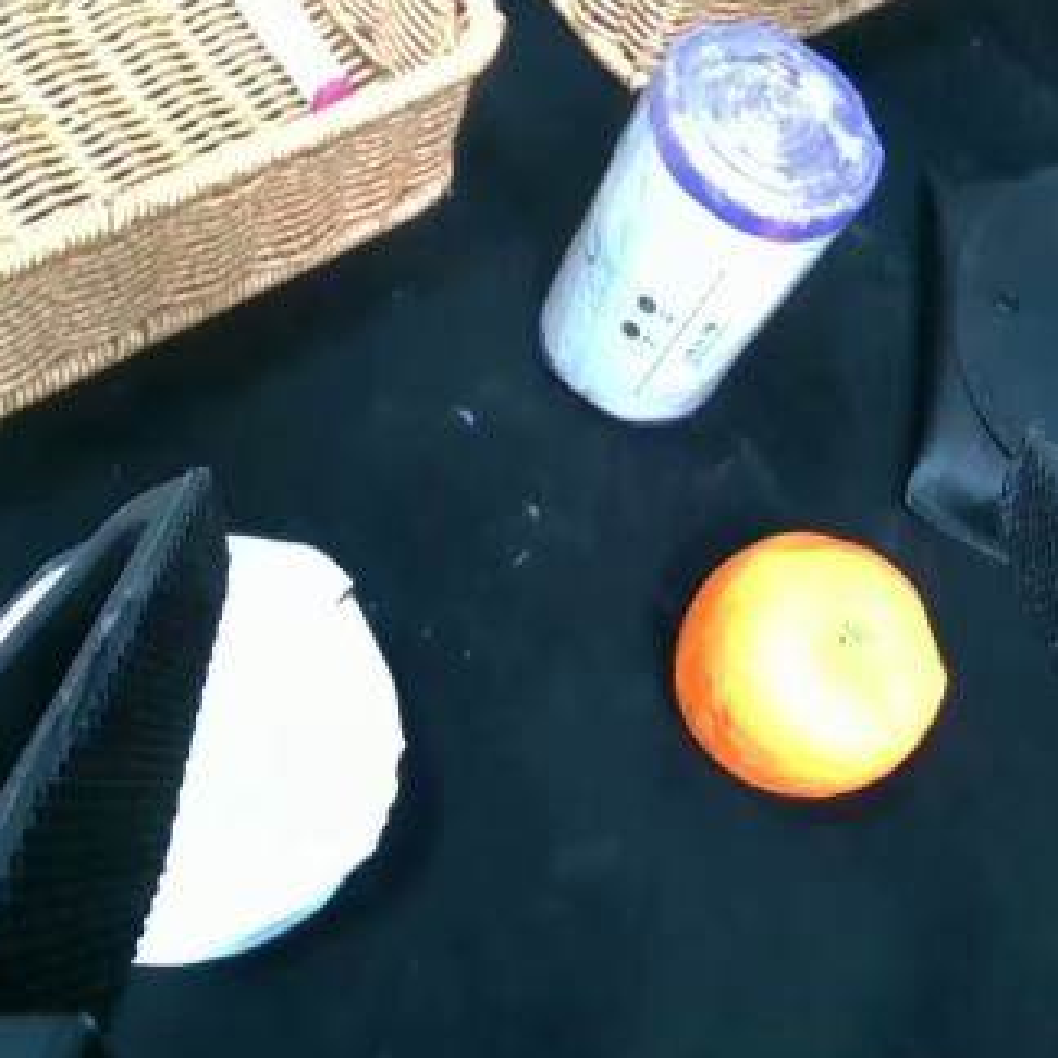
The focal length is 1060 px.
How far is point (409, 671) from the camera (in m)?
0.299
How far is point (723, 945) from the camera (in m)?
0.292
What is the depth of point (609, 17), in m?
0.402
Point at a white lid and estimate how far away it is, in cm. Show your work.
Position in the image: (272, 795)
Edge pixels: (249, 950), (335, 564)
Apparent size = √((335 − 249)² + (950 − 564)²) = 395 px
Physical size ≈ 9.4 cm
Depth = focal length × physical size ÷ apparent size = 1060 × 9.4 ÷ 395 = 25.2 cm
